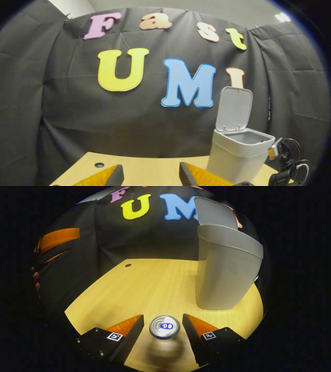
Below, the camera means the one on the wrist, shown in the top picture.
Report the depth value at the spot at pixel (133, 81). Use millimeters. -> About 650mm.
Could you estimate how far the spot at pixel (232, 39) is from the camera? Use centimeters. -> About 80cm.
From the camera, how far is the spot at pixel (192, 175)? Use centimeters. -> About 9cm.
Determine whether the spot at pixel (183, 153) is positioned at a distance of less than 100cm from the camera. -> Yes.
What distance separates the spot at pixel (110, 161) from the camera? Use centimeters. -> About 54cm.
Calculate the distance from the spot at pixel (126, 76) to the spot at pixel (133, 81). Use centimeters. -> About 5cm.
